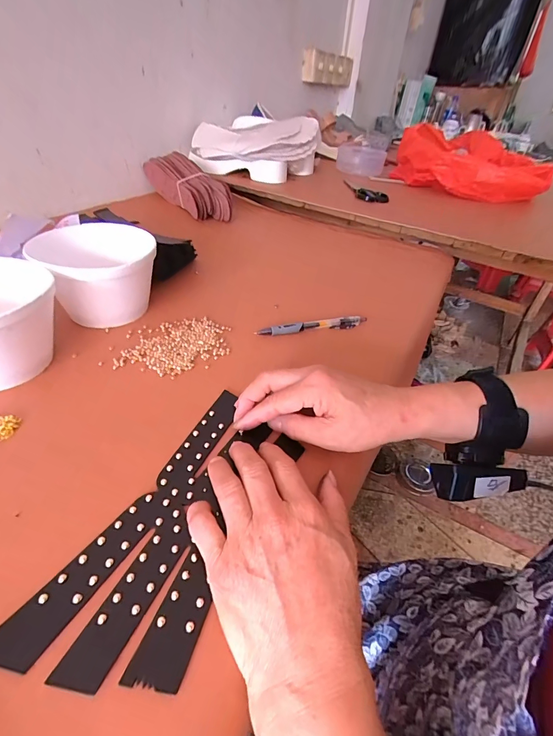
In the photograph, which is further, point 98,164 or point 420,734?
point 98,164

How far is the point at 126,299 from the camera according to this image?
0.388 meters

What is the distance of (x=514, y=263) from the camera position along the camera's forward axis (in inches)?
22.90

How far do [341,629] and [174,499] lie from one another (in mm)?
131

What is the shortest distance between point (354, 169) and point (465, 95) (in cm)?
77.3

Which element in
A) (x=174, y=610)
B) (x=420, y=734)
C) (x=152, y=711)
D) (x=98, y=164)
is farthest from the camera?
(x=98, y=164)

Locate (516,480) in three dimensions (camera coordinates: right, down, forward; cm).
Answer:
(19.7, 9.3, 29.0)

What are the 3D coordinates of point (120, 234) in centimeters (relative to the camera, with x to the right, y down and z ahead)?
(-18.4, -15.8, 41.9)

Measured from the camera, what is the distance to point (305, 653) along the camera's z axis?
6.49 inches

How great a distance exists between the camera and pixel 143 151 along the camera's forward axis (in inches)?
29.35

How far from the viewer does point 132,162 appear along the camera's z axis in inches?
29.53

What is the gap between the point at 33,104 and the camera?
1.864ft

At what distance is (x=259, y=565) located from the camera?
18.8 centimetres

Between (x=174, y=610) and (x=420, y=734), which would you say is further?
(x=420, y=734)

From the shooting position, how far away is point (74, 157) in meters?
0.662

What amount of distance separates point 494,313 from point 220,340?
5.858ft

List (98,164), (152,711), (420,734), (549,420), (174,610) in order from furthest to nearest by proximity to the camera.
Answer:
1. (98,164)
2. (549,420)
3. (420,734)
4. (174,610)
5. (152,711)

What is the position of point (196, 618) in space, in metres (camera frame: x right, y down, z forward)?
(-0.043, 0.136, 0.191)

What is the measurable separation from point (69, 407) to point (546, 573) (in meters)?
0.352

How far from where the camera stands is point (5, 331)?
0.277 m

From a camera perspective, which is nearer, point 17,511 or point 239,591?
point 239,591

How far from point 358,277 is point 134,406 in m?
0.544

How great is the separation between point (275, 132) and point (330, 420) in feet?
2.192
